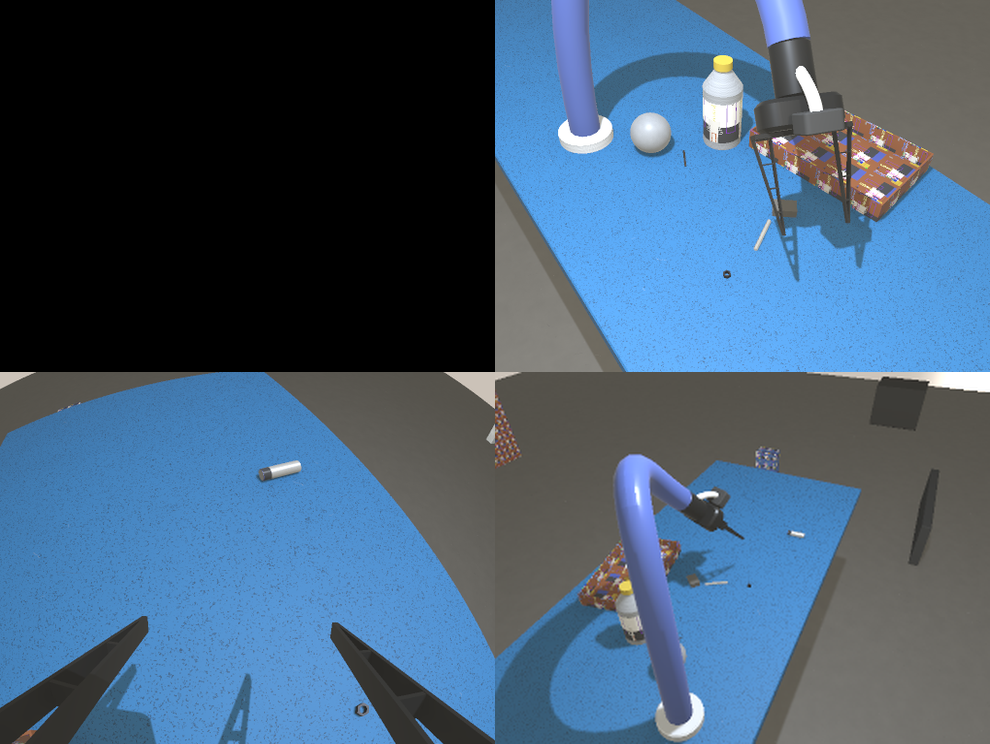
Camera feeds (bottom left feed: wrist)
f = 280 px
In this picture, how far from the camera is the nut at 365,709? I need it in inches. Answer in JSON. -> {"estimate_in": 7.2}
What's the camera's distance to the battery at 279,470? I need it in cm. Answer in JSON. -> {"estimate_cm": 30.5}
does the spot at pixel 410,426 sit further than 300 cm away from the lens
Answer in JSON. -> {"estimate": false}
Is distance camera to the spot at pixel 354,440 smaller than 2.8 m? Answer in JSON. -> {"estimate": true}
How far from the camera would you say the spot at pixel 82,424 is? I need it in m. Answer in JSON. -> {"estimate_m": 0.387}
